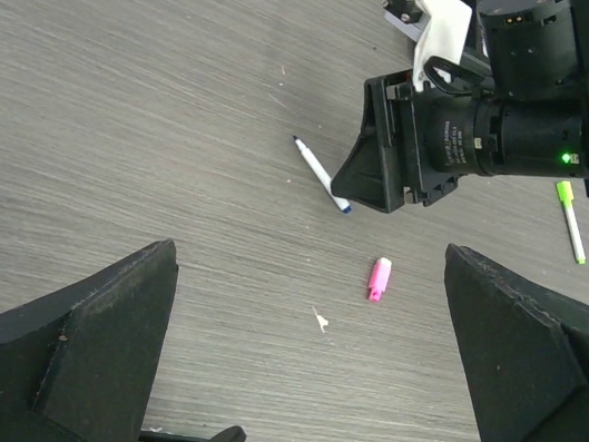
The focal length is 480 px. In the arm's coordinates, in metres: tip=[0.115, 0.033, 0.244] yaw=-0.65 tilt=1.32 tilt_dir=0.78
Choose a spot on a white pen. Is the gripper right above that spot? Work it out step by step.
White pen: at (315, 166)
Spot straight below the gripper: (157, 344)
Gap right in the picture ≈ 0.121 m
Gap up in the picture ≈ 0.166 m
Picture right, in the arm's axes = (cos(yaw), sin(yaw)) = (cos(-0.65), sin(-0.65)) = (0.796, -0.605)
Picture up, in the arm's axes = (-sin(yaw), cos(yaw)) = (0.605, 0.796)
Move = gap right * picture right + gap up * picture up = 0.121 * (0.796, -0.605) + 0.166 * (0.605, 0.796) = (0.197, 0.059) m
New position = tip + move = (0.115, 0.033) + (0.197, 0.059) = (0.312, 0.092) m
Length of the move = sqrt(0.197^2 + 0.059^2) = 0.206 m
Lined up (within 0.02 m)? 0.206 >= 0.02, so no
